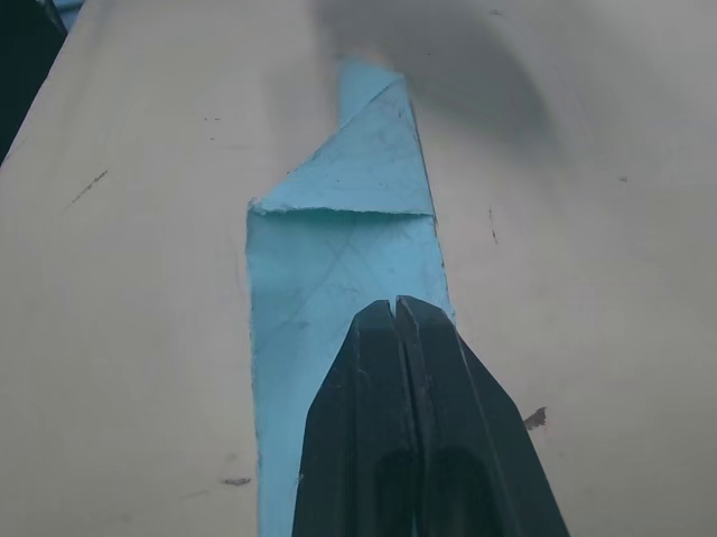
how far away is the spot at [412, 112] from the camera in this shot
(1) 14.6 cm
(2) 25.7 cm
1

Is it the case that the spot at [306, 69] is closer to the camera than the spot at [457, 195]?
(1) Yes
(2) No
2

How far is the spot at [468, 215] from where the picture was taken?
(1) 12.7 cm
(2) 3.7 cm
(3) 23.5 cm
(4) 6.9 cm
1

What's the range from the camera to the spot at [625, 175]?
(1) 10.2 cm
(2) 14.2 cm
2

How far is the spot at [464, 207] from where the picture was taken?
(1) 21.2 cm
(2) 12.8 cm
2

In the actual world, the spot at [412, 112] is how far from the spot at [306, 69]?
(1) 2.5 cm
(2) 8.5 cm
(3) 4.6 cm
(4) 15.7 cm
3

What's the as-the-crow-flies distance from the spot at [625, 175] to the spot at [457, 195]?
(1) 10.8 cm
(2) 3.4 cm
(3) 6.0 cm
3

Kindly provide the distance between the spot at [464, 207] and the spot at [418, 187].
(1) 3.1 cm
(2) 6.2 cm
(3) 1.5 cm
3

